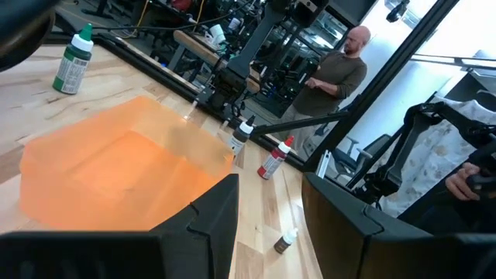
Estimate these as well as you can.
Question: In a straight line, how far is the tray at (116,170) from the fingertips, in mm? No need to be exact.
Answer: 316 millimetres

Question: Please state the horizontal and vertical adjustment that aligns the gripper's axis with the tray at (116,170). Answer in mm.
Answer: left: 200 millimetres; down: 104 millimetres

